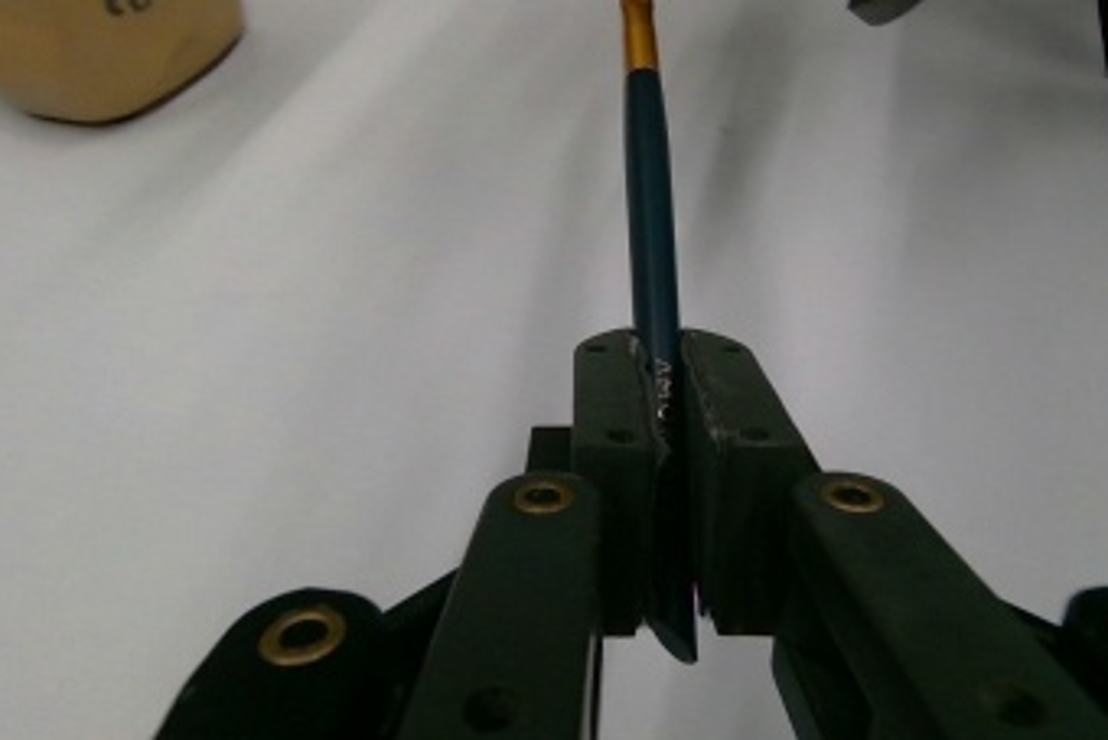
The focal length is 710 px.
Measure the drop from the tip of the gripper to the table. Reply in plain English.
The drop is 41 mm.
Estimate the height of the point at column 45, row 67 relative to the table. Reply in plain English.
It's 22 mm up.
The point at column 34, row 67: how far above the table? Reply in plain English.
It's 22 mm up.
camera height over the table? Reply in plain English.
It's 138 mm up.
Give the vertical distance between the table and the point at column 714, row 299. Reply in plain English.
It's 0 mm up.
